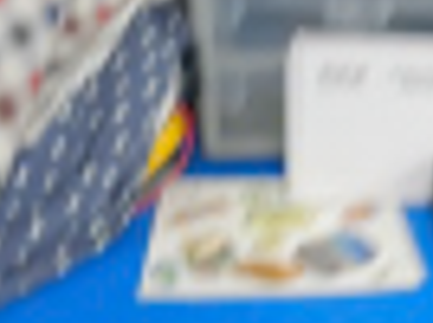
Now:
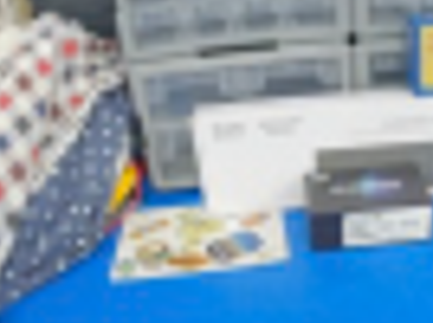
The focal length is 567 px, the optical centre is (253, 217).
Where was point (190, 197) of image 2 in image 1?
[264, 170]
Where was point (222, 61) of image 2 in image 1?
out of view
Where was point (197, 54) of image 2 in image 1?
out of view
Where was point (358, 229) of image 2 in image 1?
out of view
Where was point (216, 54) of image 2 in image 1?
out of view
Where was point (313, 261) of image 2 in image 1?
out of view
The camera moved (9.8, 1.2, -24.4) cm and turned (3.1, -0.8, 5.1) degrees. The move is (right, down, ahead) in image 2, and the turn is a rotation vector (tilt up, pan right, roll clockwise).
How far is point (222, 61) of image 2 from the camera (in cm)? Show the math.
Same point in image 1: out of view, so can't triangulate
Depth by eye ≈ 70.5 cm
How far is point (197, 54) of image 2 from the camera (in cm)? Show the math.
Same point in image 1: out of view, so can't triangulate
Depth by eye ≈ 70.4 cm
